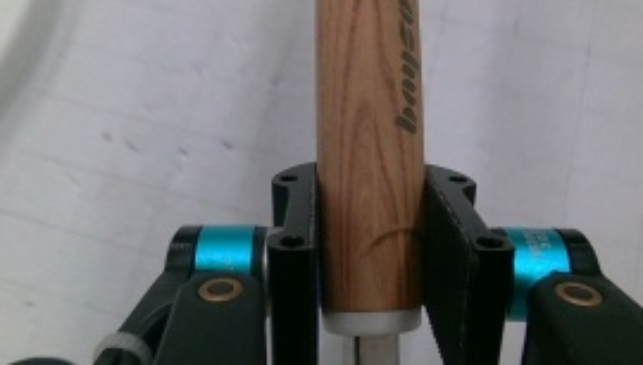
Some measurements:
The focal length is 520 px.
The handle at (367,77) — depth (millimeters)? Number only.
85
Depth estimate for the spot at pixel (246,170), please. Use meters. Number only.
0.162
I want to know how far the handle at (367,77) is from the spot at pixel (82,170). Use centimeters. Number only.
11.5
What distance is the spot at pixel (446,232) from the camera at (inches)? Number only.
3.0
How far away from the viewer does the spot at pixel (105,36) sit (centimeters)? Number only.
17.2
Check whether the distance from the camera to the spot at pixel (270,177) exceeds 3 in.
Yes
